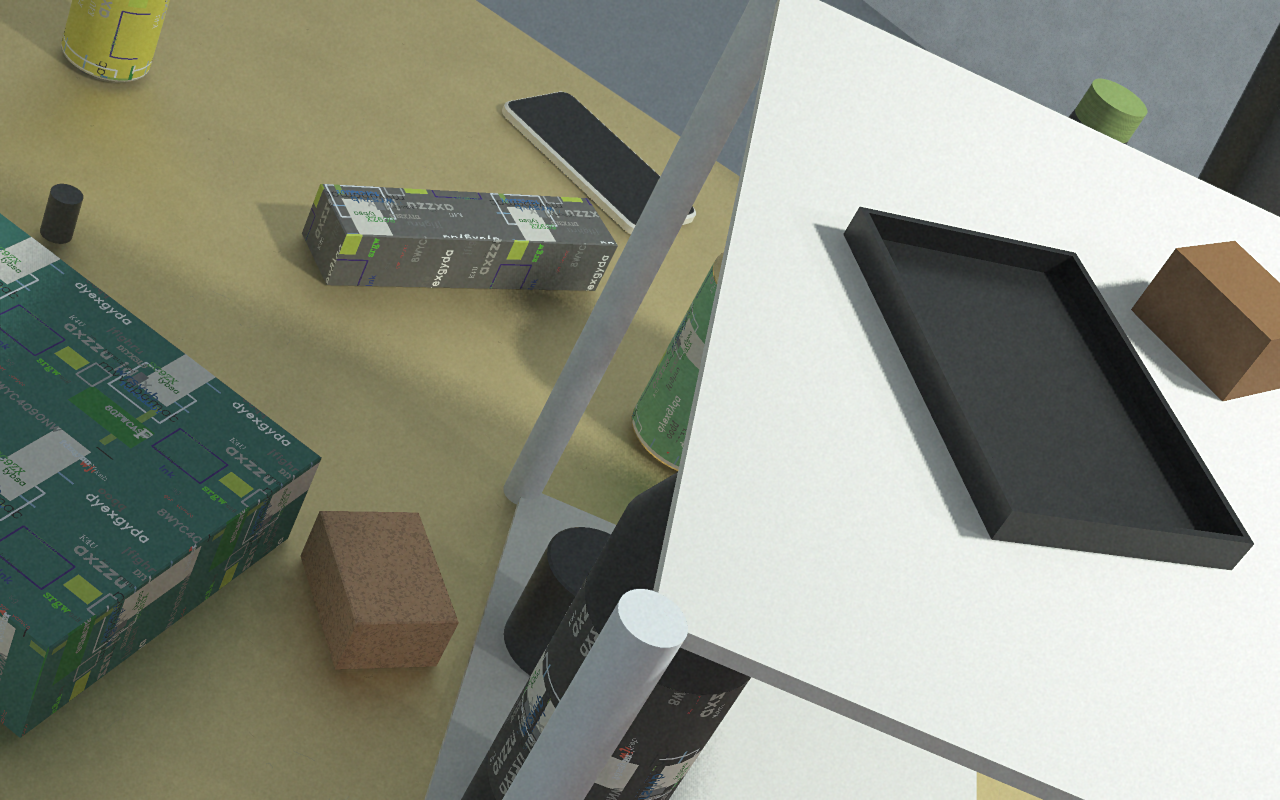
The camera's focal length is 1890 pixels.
Query: how far between the phone seen at x=587, y=154 and the surface at x=212, y=283
a) 20.4 inches b) 13.0 inches c) 8.3 inches
Result: b
Query: Estimate the true distance between the box seen at x=456, y=239 and the block seen at x=1218, y=317.
a) 20.0 inches b) 12.1 inches c) 33.3 inches
Result: a
Query: How much distance lies between the tray seen at x=1042, y=396 and the surface at x=548, y=615, point to point?
a) 12.4 inches b) 42.8 inches c) 6.6 inches d) 23.0 inches
Result: a
Query: quick check: the surface at x=58, y=213 or the block seen at x=1218, y=317 closer to cam?
a) the block seen at x=1218, y=317 b) the surface at x=58, y=213
Result: a
Query: If I'm looking through this camera, how far away is the phone seen at x=587, y=154?
a) 50.2 inches b) 28.9 inches
Result: a
Query: Estimate depth: the tray seen at x=1042, y=396.
a) 54.6 inches b) 25.3 inches
Result: b
